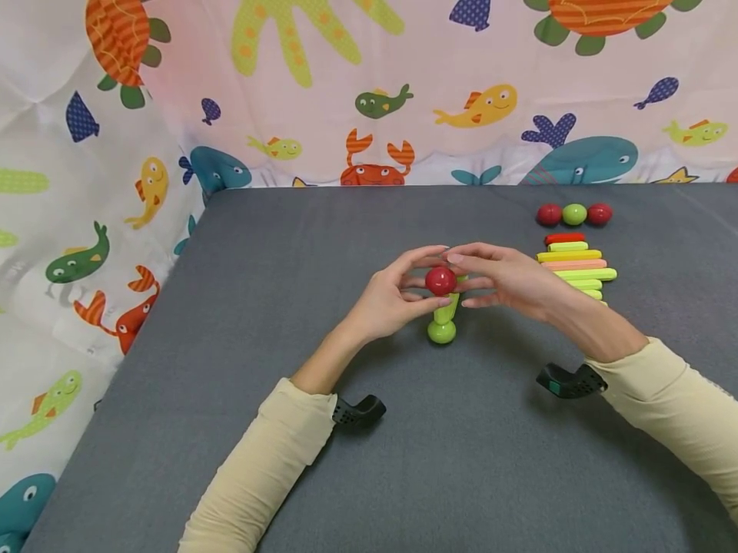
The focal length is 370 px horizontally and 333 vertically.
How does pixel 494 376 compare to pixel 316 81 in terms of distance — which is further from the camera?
pixel 316 81

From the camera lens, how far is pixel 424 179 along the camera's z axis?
632mm

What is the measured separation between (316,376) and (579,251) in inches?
15.57

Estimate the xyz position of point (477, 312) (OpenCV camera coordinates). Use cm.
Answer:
(14.2, 5.2, 47.4)

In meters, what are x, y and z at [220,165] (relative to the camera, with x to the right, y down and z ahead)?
(-0.262, -0.220, 0.694)

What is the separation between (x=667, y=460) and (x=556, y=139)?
47.5 cm

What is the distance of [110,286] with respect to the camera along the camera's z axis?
0.498m

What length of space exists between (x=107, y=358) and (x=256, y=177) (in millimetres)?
386

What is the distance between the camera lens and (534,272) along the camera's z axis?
0.331 metres

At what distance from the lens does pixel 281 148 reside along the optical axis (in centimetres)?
62.4

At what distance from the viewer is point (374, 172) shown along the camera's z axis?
64.1 cm

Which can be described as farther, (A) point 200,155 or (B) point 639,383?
(A) point 200,155

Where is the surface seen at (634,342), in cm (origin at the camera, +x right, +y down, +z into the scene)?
(22.4, 6.2, 29.4)

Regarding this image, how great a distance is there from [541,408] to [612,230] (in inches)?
12.56

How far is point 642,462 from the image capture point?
34.8cm

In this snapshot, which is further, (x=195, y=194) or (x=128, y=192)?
(x=195, y=194)

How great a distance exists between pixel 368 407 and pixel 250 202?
0.471 m

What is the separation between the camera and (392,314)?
38.7cm

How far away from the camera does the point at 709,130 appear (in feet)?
1.606

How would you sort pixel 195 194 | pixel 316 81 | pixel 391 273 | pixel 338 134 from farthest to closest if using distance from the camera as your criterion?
1. pixel 195 194
2. pixel 338 134
3. pixel 316 81
4. pixel 391 273

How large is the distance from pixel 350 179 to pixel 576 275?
0.407 metres

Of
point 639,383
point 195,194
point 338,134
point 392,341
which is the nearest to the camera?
point 639,383

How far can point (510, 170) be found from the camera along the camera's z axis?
59.5cm
